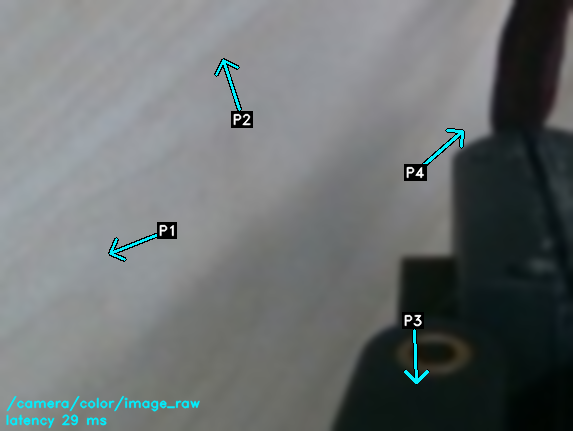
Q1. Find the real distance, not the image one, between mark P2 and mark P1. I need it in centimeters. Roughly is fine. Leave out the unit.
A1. 3

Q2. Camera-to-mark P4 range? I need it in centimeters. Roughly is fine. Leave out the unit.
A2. 13

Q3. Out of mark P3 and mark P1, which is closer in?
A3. mark P3

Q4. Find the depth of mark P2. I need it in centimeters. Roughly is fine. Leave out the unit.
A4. 14

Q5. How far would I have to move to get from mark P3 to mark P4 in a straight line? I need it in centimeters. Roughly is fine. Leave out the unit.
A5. 7

